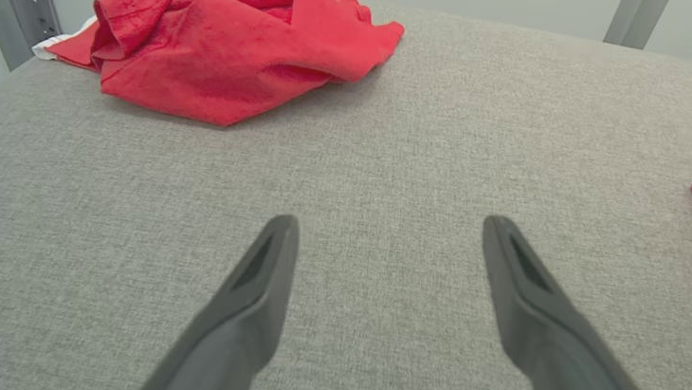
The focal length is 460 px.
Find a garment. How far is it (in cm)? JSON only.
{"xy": [209, 47], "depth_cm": 23.9}
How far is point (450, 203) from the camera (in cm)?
24.1
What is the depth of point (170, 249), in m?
0.203
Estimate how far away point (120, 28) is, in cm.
25.1
